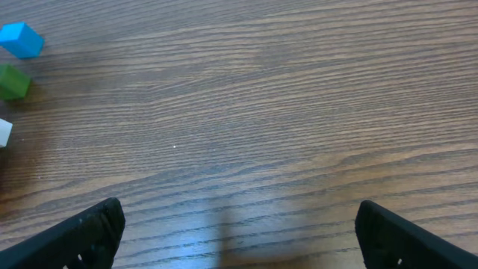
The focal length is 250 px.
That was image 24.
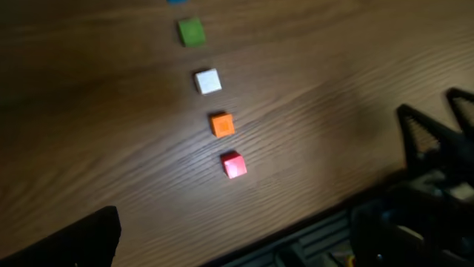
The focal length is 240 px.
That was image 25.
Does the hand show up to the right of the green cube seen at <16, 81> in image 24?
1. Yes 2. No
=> 1.
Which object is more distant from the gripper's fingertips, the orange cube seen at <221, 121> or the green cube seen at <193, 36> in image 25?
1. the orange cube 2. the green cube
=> 2.
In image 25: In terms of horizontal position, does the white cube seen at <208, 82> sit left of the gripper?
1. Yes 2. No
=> 1.
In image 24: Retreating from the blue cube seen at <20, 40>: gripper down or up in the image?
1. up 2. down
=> 2.
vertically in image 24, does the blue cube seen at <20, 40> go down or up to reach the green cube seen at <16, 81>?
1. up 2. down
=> 2.
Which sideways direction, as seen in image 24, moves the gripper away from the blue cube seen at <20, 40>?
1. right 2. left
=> 1.
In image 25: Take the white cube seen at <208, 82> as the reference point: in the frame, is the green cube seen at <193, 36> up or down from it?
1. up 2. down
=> 1.
